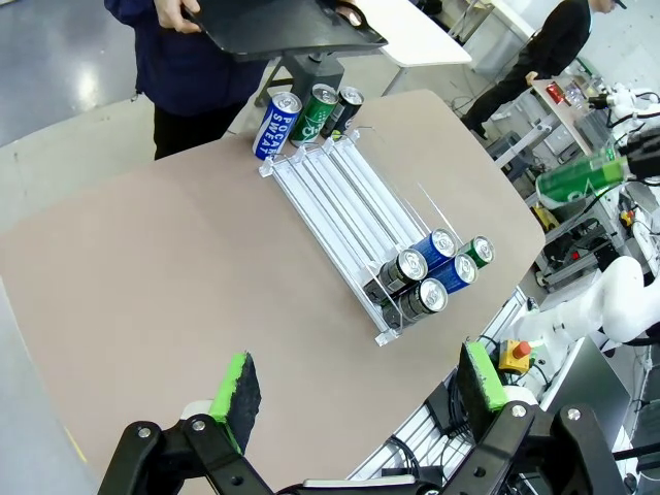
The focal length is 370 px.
1. Does the gap between the lens and the spot at (391, 66) exceed 1.8 m?
Yep
2. How far from the camera would you say the spot at (101, 93) is? [metres] Tell me briefly.
1.59 m or so.
3. Which is nearer in depth, the spot at (263, 103) or the spot at (289, 274)? Answer in a sentence.
The spot at (289, 274) is closest.
4. Does the spot at (400, 139) appear closer to the camera than the spot at (91, 269) in this picture?
Nope
5. distance the spot at (400, 139) and the spot at (289, 274)
[metres] Tell me briefly.
Close to 0.48 m.
